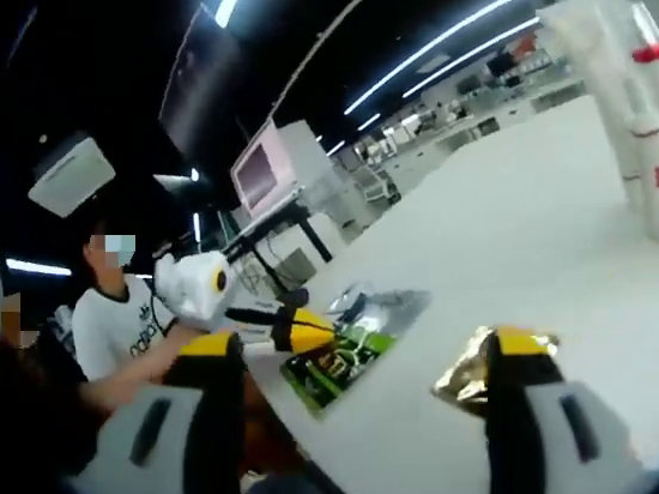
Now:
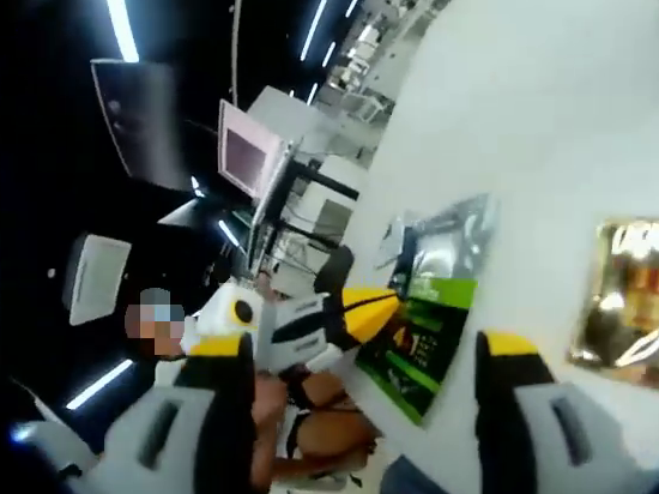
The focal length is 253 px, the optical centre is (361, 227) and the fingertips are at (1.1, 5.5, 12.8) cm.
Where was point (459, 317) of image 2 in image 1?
[373, 356]
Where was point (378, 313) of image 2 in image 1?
[315, 336]
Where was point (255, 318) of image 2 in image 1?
[224, 290]
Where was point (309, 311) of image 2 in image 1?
[264, 309]
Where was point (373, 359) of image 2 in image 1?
[297, 368]
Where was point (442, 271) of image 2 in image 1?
[373, 327]
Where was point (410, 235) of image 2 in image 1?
[361, 299]
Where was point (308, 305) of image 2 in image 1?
[265, 304]
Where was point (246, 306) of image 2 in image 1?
[224, 278]
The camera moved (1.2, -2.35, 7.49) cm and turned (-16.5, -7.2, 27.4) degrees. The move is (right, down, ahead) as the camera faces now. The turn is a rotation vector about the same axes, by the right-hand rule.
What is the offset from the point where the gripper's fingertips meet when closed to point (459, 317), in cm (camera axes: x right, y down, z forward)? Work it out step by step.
Same point in image 1: (373, 356)
Lens distortion: too large to triangulate
Estimated depth ≈ 13.5 cm
Right of the camera ≈ 5.8 cm
Down from the camera ≈ 5.4 cm
Offset = (right, down, depth) - fingertips = (5.8, 5.4, 13.5) - (1.1, 5.5, 12.8) = (4.7, -0.1, 0.7) cm
Between the fingers? maybe
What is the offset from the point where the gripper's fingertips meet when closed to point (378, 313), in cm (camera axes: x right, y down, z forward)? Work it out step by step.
Same point in image 1: (315, 336)
Lens distortion: too large to triangulate
Estimated depth ≈ 19.4 cm
Right of the camera ≈ 1.3 cm
Down from the camera ≈ 6.9 cm
Offset = (right, down, depth) - fingertips = (1.3, 6.9, 19.4) - (1.1, 5.5, 12.8) = (0.2, 1.4, 6.6) cm
Between the fingers? no
